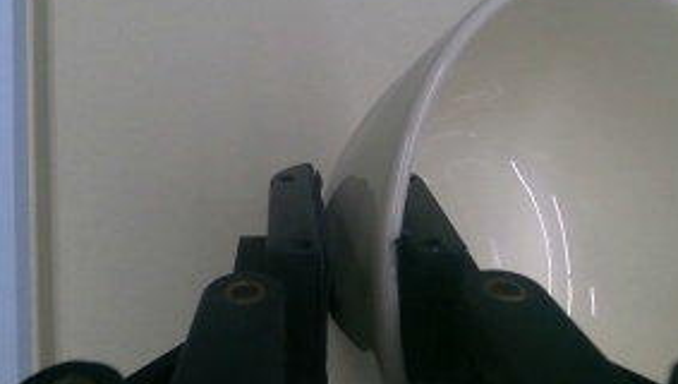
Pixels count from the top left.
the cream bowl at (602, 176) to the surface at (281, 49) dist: 15.0 centimeters
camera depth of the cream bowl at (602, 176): 13.8 centimeters
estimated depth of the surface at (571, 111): 13.7 centimeters
